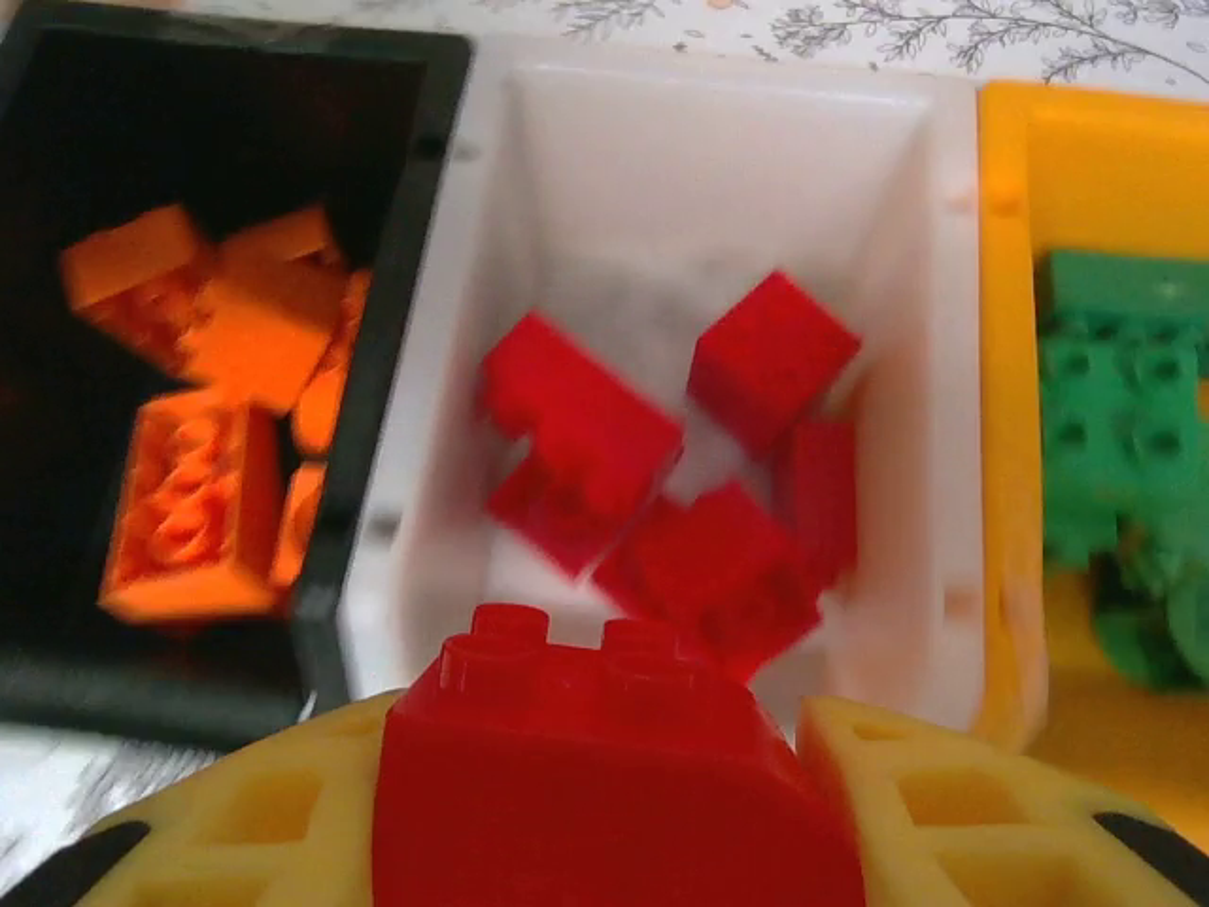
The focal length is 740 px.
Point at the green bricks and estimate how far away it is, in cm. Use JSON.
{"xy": [1115, 407], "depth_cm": 15.0}
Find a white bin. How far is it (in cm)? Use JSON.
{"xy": [567, 171], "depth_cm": 20.6}
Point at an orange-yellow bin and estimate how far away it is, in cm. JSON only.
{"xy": [1107, 180], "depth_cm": 18.1}
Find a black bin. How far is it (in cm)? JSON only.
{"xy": [246, 48], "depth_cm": 18.1}
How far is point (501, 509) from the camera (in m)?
0.197
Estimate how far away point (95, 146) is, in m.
0.204
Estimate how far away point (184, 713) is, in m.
0.171
